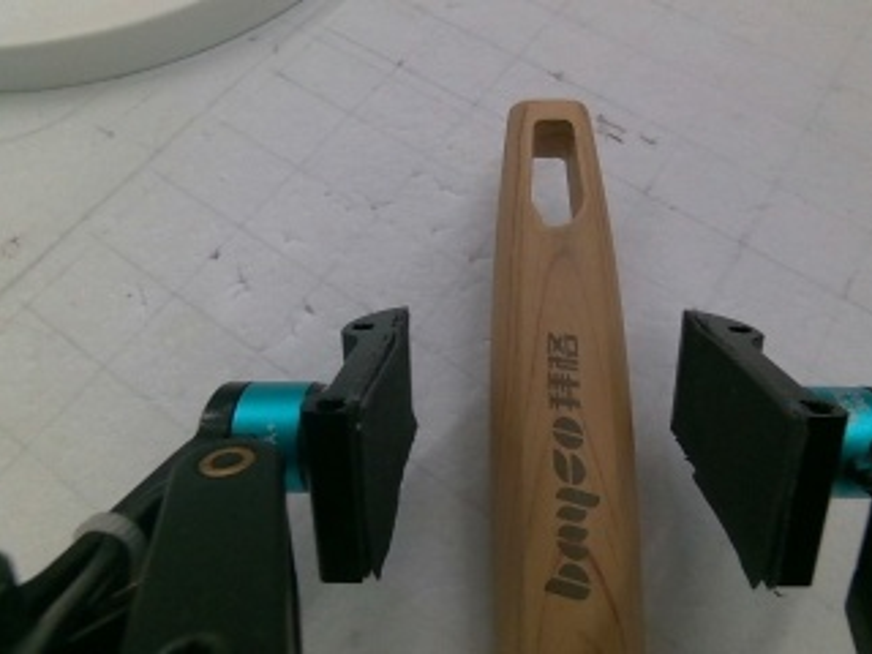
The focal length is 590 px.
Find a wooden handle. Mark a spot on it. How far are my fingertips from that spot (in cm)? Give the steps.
Where the fingertips would meet: pixel (538, 365), depth ≈ 11.4 cm
Wooden handle: pixel (562, 410), depth ≈ 9.2 cm
Forward = object depth - fingertip depth = 9.2 - 11.4 = -2.2 cm
Right of the fingertips ≈ 0.2 cm
Down from the fingertips ≈ 0.5 cm
Straight-line distance = √(forward² + right² + down²) = √((-2.2)² + 0.2² + 0.5²) = 2.3 cm
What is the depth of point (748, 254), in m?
0.130
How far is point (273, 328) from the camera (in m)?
0.122
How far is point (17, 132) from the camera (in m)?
0.142
